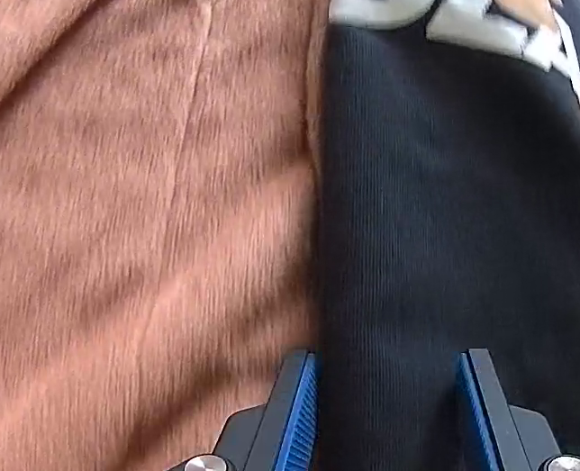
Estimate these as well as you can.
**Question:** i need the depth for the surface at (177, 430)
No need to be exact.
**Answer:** The depth of the surface at (177, 430) is 10 centimetres.

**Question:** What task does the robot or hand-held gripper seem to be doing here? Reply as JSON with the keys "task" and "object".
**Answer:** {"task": "handling or folding cloth", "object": "dark fabric item, possibly a garment"}

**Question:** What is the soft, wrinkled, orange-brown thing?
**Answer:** A piece of fabric

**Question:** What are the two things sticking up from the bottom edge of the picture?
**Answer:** They are the two fingers of the gripper.

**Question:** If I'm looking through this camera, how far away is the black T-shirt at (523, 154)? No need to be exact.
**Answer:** Relative to the camera, the black T-shirt at (523, 154) sits at a depth of 12 centimetres.

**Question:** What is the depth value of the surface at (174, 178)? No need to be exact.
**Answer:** The distance from the camera to the surface at (174, 178) comes out to 12 centimetres.

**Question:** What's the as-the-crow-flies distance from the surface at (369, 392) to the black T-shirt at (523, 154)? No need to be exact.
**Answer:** The Euclidean distance from the surface at (369, 392) to the black T-shirt at (523, 154) measures 7 centimetres.

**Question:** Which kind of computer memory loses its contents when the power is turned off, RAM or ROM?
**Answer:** RAM

